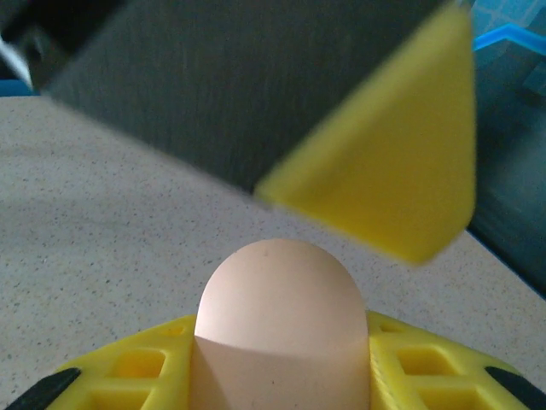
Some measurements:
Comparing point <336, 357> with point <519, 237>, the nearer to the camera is point <336, 357>.
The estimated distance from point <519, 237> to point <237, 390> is 568 mm.
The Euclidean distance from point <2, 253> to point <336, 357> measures 379 mm.
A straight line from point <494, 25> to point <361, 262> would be 391 mm long.
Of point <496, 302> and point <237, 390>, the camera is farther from point <496, 302>.
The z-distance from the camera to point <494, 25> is 474 mm.
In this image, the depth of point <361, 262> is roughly 433 mm.
